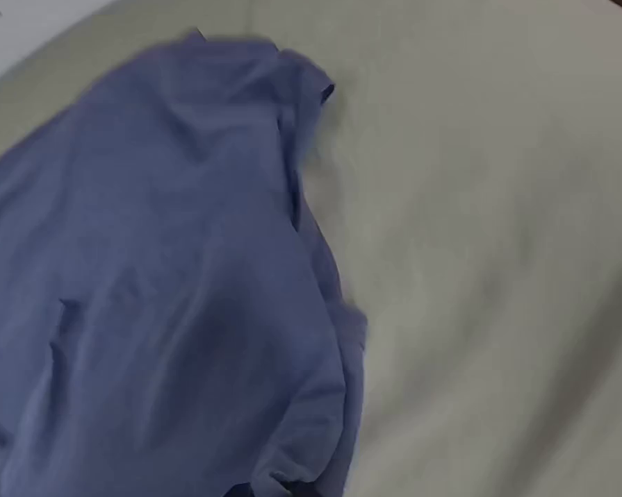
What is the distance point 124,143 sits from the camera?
28.0 cm

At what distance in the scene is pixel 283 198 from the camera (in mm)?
228

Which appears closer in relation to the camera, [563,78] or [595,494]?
[595,494]

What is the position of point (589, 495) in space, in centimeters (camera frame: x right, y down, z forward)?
(11.6, 9.0, 11.1)

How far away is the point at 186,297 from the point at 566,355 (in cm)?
19.2

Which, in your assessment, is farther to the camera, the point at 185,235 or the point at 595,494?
the point at 185,235

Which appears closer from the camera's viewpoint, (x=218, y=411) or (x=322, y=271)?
(x=218, y=411)

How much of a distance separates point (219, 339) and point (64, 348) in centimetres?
11.0

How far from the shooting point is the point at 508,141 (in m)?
0.23

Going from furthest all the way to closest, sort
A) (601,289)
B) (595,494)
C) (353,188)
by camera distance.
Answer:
(353,188) > (601,289) > (595,494)

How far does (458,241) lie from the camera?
0.630 feet

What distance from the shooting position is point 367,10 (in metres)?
0.37

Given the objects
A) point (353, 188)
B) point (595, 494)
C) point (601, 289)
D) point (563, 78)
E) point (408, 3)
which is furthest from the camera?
point (408, 3)

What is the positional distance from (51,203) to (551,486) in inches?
14.31

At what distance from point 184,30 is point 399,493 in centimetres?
53.1

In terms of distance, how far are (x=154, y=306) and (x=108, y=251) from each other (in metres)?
0.06

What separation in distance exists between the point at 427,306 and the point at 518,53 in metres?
0.25

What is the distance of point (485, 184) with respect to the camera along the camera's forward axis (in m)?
0.21

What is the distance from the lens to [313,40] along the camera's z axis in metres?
0.34

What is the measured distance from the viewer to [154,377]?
18.6cm

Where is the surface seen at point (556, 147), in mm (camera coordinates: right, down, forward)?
(153, -69, 217)

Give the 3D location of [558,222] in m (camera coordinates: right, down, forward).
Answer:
(0.131, -0.019, 0.187)

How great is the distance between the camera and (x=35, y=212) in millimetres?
270
